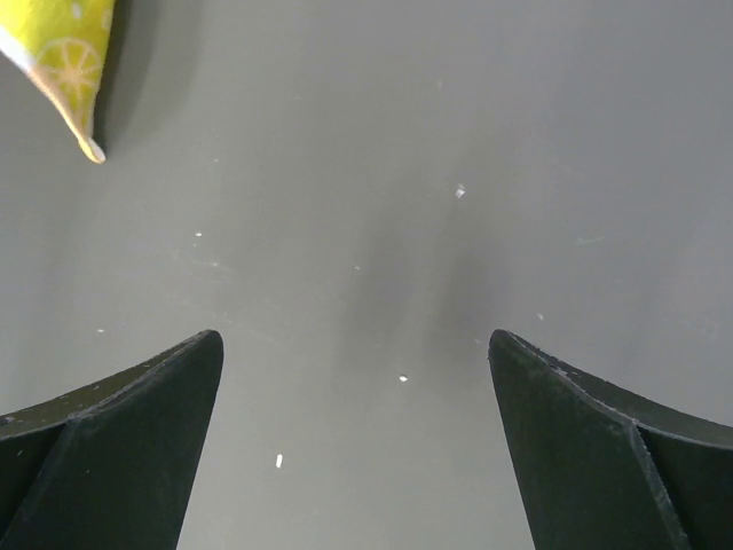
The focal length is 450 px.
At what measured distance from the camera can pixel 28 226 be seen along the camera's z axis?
0.296 m

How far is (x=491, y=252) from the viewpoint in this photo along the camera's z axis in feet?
0.778

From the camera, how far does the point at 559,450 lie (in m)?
0.098

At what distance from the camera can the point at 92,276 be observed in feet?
0.941

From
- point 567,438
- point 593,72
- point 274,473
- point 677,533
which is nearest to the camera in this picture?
point 677,533

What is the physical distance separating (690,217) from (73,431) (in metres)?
0.258

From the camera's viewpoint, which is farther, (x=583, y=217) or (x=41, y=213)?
(x=41, y=213)

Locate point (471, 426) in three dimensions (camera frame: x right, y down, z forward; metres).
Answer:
(0.057, 0.080, 0.241)

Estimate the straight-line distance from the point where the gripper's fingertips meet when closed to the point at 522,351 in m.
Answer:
0.054

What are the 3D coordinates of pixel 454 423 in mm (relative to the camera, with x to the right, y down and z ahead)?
(48, 78, 243)

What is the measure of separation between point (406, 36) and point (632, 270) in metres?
0.172

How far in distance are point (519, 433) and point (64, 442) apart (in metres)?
0.105

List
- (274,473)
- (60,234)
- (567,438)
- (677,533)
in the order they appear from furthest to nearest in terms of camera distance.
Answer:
1. (60,234)
2. (274,473)
3. (567,438)
4. (677,533)

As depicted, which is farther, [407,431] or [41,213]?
[41,213]

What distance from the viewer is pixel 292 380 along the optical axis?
10.28 inches

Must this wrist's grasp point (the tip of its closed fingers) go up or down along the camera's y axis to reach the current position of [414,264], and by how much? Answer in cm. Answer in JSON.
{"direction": "up", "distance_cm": 2.8}

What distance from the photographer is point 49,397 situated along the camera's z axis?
296 mm

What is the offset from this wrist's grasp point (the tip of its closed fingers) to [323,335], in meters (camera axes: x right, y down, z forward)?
(-0.021, 0.012, 0.108)

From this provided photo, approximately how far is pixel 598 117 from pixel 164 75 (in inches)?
9.87

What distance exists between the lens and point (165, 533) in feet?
0.348

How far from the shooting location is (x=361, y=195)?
251mm

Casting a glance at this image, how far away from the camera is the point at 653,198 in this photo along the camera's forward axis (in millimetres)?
221

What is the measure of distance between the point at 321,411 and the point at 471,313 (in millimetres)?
102

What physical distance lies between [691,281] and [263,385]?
23.3cm

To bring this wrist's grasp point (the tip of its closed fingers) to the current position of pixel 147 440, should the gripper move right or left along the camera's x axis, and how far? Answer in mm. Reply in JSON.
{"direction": "left", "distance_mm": 44}

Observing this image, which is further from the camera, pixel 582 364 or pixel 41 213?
pixel 41 213

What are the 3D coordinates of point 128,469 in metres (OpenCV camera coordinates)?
(-0.048, 0.038, 0.089)
